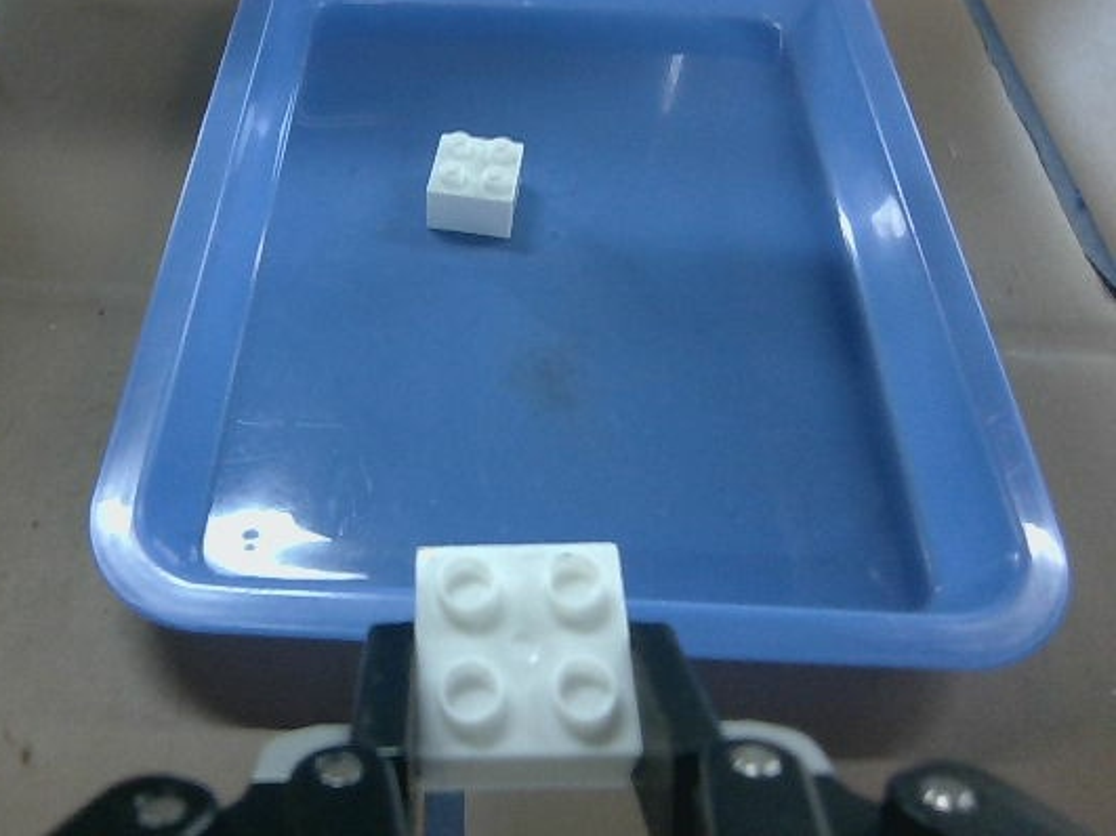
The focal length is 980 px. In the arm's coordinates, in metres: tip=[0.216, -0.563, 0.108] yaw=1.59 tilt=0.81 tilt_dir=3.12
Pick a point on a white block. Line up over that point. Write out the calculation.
White block: pixel (524, 679)
Where the gripper would land: (519, 683)
Offset right in the picture ≈ -0.001 m
Offset up in the picture ≈ -0.007 m
Picture right, in the arm's axes = (cos(yaw), sin(yaw)) = (cos(1.59), sin(1.59)) = (-0.019, 1.000)
Picture up, in the arm's axes = (-sin(yaw), cos(yaw)) = (-1.000, -0.019)
Move = offset right · picture right + offset up · picture up = -0.001 · (-0.019, 1.000) + (-0.007) · (-1.000, -0.019) = (0.007, -0.001) m
New position = tip + move = (0.216, -0.563) + (0.007, -0.001) = (0.223, -0.564) m
Distance to move = √(0.007² + (-0.001)²) = 0.007 m
Already lined up (within 0.02 m)? 0.007 < 0.02, so yes
